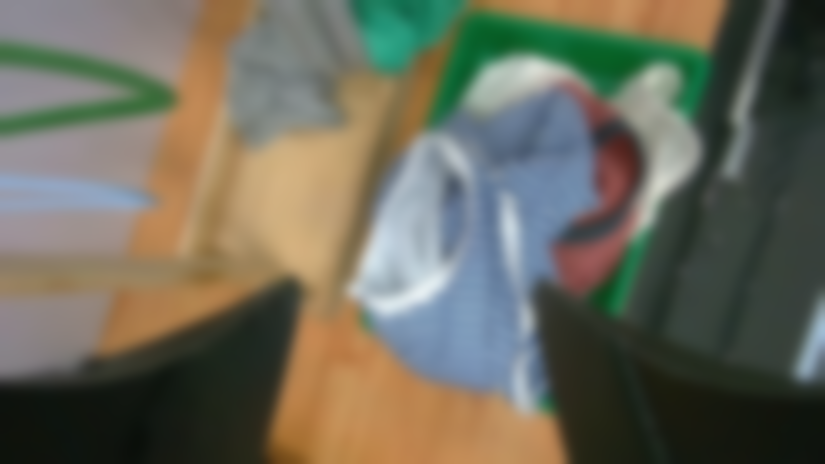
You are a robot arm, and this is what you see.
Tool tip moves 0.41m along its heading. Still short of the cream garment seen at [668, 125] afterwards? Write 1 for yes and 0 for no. 0
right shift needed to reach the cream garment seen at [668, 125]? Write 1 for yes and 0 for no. 1
